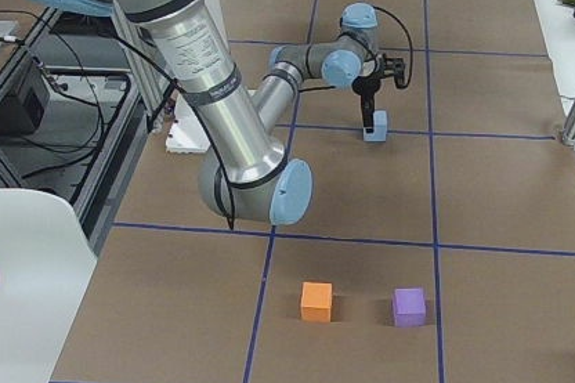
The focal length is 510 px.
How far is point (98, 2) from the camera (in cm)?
66.6
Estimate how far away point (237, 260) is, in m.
1.204
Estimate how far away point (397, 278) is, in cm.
118.0
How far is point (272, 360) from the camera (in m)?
1.063
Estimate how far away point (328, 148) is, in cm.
142.7
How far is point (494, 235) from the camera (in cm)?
125.3
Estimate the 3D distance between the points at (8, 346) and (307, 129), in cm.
108.2
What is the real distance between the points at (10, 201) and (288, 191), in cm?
100.4
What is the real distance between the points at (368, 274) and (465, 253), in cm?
24.2
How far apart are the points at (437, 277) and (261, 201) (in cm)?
50.1
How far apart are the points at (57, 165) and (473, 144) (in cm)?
192.0
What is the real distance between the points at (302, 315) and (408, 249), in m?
0.310
